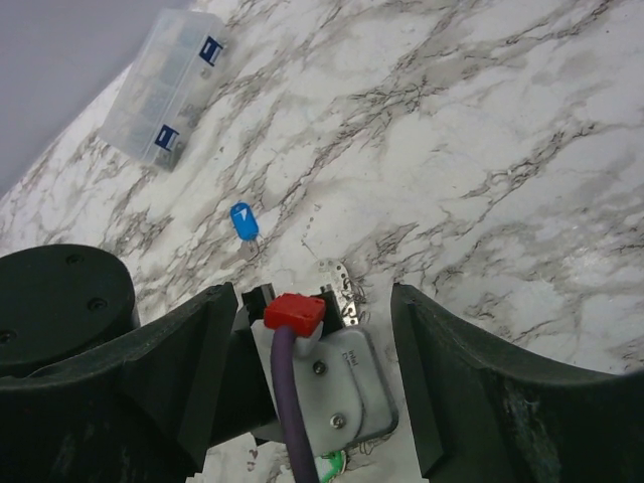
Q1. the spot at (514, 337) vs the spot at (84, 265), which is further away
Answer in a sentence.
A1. The more distant is the spot at (514, 337).

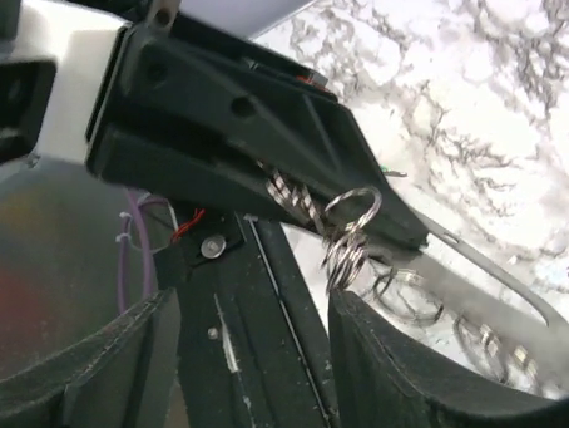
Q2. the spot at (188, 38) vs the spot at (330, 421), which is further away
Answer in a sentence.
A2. The more distant is the spot at (330, 421).

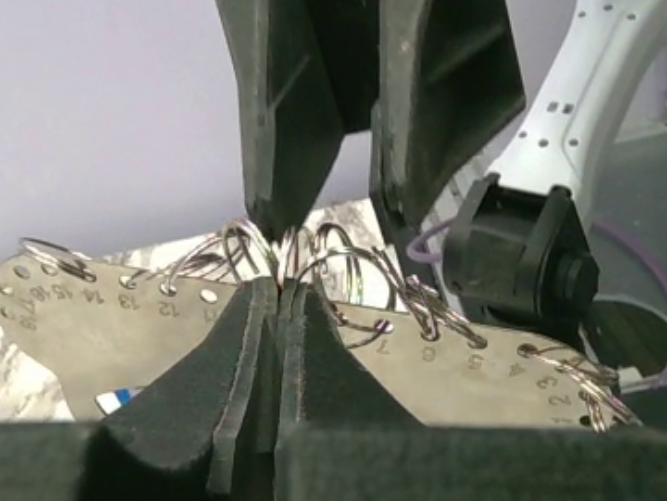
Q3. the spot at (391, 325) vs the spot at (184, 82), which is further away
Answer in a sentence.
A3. The more distant is the spot at (184, 82).

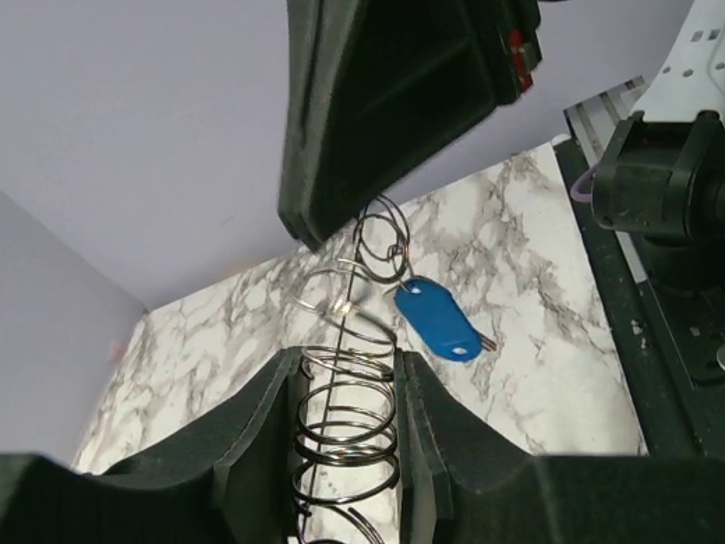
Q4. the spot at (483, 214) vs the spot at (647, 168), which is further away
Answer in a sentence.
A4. The more distant is the spot at (483, 214).

